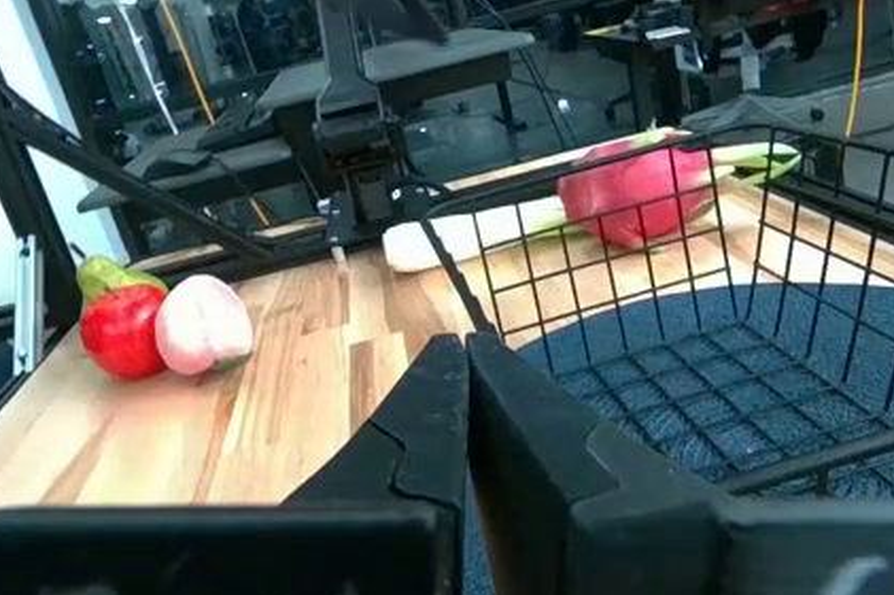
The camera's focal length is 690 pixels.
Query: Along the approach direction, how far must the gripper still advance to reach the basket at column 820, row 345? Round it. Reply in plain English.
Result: Close to 26cm.
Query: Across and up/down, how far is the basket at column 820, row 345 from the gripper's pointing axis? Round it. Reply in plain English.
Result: Go 23cm to the right and 14cm down.
